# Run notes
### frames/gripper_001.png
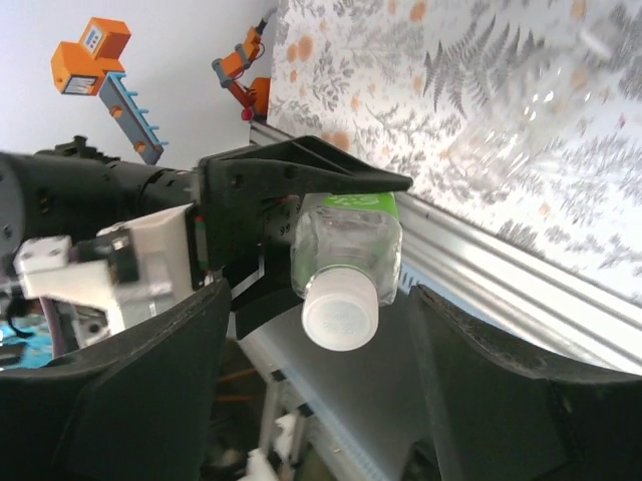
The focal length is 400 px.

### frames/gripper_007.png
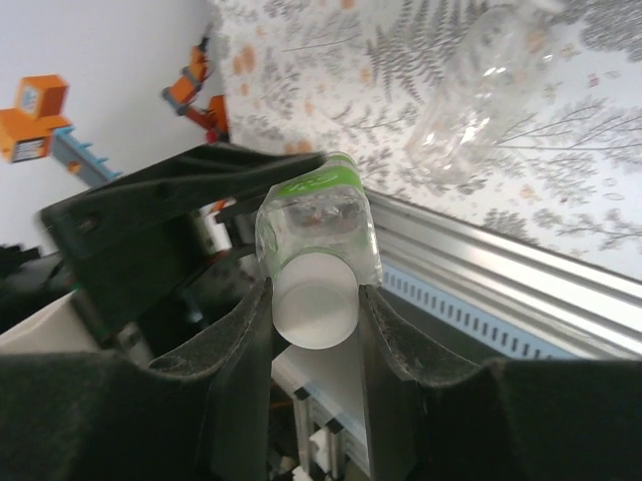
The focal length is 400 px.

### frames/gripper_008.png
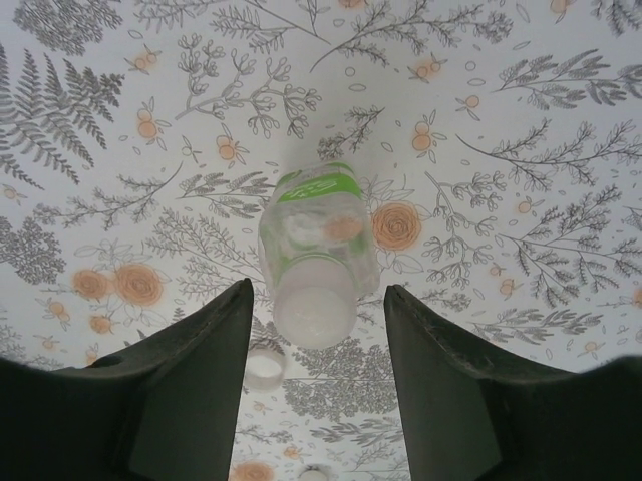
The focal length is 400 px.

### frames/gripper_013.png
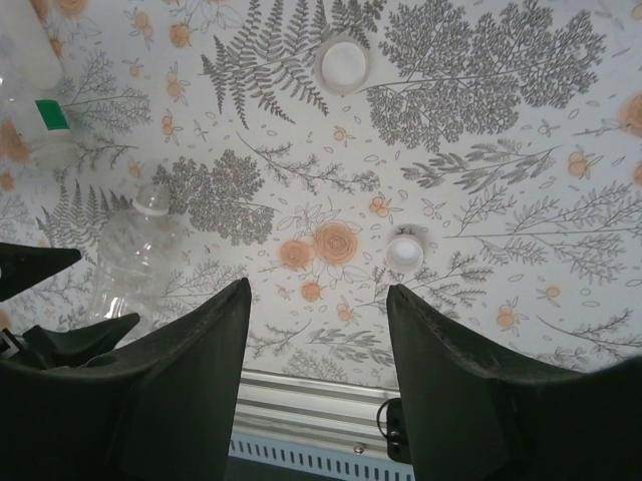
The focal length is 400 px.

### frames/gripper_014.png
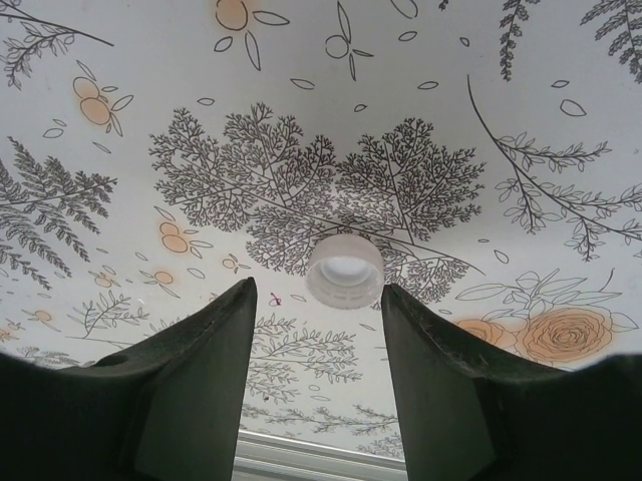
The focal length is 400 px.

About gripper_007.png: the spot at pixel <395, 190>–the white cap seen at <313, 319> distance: 343 millimetres
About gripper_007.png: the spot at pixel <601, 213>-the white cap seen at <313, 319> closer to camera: The white cap seen at <313, 319>
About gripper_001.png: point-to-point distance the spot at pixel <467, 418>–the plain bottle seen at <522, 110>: 384 millimetres
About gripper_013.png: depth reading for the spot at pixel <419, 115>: 296 millimetres
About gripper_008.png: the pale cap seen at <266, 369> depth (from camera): 356 millimetres
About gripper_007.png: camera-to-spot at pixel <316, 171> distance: 197 millimetres
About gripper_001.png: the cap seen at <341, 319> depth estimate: 160 millimetres
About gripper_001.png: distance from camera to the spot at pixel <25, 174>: 189 millimetres
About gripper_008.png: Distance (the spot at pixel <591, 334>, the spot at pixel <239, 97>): 345 millimetres
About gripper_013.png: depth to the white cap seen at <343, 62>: 300 millimetres
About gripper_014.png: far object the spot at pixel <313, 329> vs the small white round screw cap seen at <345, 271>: The spot at pixel <313, 329>
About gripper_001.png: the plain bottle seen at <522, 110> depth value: 390 millimetres
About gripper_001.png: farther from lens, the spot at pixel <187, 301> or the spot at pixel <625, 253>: The spot at pixel <625, 253>
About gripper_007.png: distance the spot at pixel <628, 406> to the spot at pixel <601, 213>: 330 millimetres
